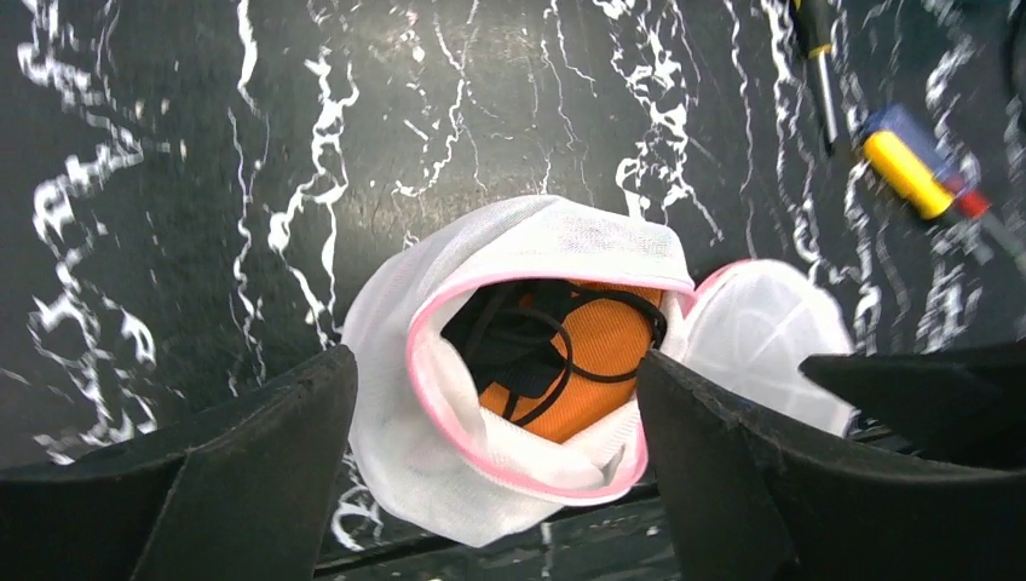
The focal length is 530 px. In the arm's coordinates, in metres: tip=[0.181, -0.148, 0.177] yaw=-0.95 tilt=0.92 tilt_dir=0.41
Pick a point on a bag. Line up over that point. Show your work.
Bag: pixel (503, 472)
Where the gripper would land: (455, 342)
Gap right in the picture ~ 0.020 m
Gap up in the picture ~ -0.053 m
Picture right, in the arm's axes = (cos(yaw), sin(yaw)) = (cos(-0.95), sin(-0.95)) = (0.582, -0.813)
Picture up, in the arm's axes = (-sin(yaw), cos(yaw)) = (0.813, 0.582)
Move = gap right * picture right + gap up * picture up = 0.020 * (0.582, -0.813) + (-0.053) * (0.813, 0.582) = (-0.031, -0.047) m
New position = tip + move = (0.181, -0.148) + (-0.031, -0.047) = (0.150, -0.195) m
Distance to move = sqrt((-0.031)**2 + (-0.047)**2) = 0.056 m
Lined up before moving (within 0.02 m)? 0.056 >= 0.02, so no
